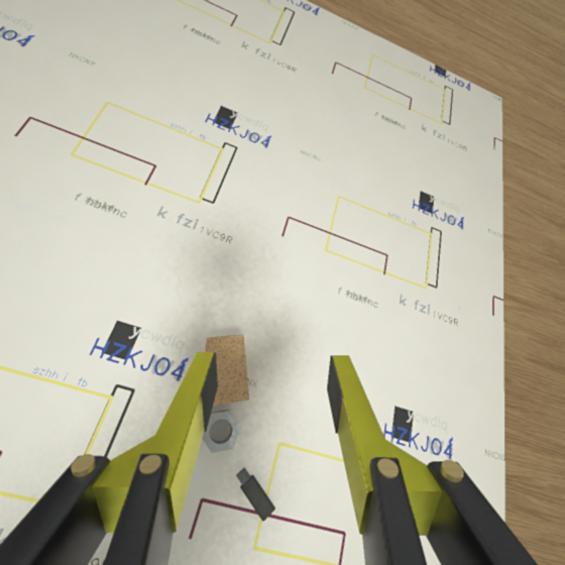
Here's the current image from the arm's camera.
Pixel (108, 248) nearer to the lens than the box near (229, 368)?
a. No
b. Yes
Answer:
a
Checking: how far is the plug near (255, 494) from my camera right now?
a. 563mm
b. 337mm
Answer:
b
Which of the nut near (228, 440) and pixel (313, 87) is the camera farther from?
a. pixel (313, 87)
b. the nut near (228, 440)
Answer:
a
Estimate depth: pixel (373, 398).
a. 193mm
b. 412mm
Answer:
b
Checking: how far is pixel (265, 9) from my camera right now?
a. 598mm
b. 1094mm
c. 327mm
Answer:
a
